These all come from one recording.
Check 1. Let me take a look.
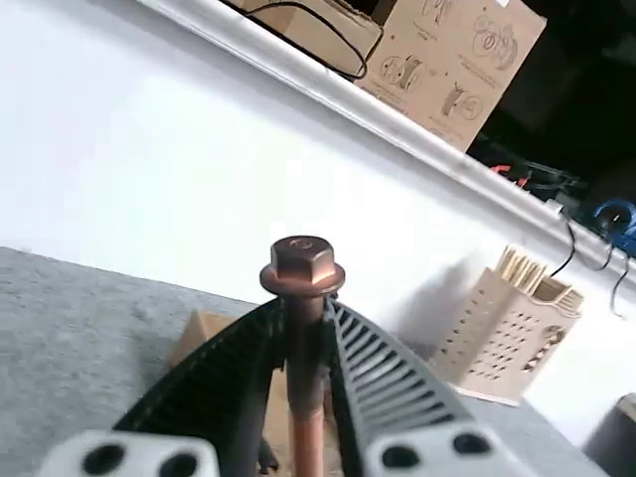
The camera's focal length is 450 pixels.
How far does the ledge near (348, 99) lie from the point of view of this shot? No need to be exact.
17 in.

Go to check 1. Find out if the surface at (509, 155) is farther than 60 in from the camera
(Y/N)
N.

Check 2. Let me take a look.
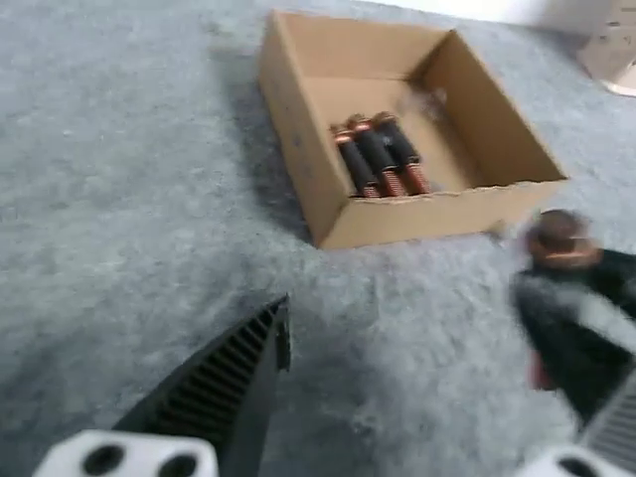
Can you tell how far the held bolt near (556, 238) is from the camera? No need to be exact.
5 in.

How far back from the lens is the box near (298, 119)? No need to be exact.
10 in.

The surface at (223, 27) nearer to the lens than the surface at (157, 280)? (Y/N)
N.

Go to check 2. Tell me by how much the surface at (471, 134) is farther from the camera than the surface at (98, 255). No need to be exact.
5 in.

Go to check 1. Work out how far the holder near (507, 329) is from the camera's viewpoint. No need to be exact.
22 in.

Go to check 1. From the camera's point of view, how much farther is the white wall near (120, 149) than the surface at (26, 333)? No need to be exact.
3 in.

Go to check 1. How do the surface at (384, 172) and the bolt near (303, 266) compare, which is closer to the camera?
The bolt near (303, 266).

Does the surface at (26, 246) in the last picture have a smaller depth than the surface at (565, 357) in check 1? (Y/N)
Y.

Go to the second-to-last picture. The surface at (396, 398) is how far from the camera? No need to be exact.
4 in.

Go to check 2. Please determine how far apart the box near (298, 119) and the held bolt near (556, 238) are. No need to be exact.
7 in.

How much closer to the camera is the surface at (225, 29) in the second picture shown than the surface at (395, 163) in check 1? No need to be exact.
7 in.

